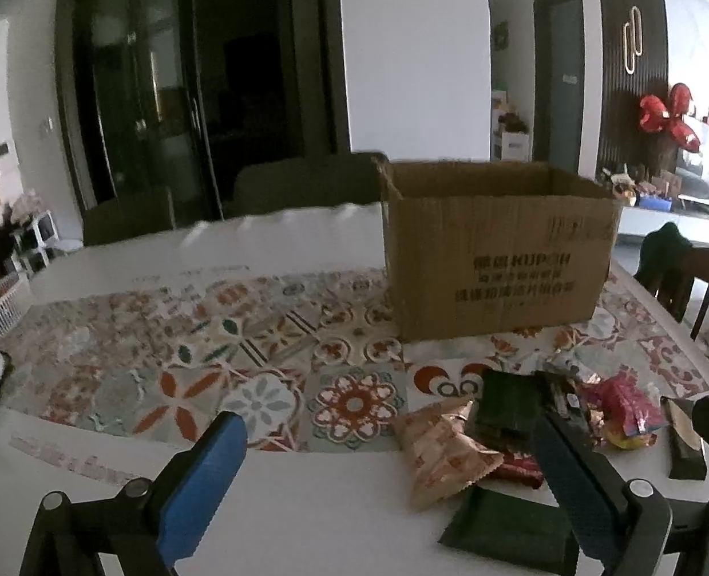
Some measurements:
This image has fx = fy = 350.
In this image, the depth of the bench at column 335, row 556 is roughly 17.8 cm.
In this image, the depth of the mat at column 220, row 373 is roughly 34.2 cm.
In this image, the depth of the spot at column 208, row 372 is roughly 34.5 cm.
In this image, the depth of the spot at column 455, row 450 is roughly 20.3 cm.
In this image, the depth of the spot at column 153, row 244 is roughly 73.8 cm.
